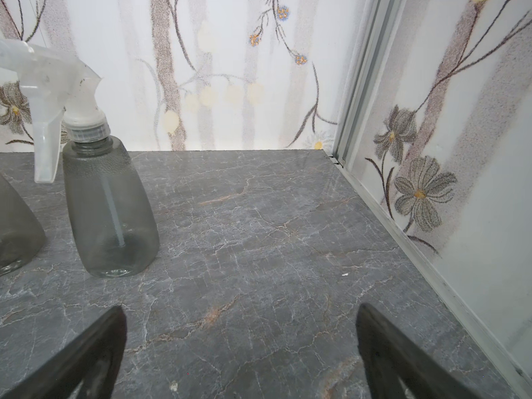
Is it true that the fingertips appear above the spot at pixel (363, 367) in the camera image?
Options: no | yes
yes

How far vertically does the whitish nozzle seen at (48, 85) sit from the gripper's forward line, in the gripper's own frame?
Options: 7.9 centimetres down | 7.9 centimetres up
7.9 centimetres up

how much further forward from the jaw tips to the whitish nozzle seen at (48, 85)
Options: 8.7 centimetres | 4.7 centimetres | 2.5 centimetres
8.7 centimetres

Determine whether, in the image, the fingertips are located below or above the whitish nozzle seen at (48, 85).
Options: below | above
below

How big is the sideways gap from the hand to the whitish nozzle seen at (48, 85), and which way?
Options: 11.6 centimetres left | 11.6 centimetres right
11.6 centimetres left

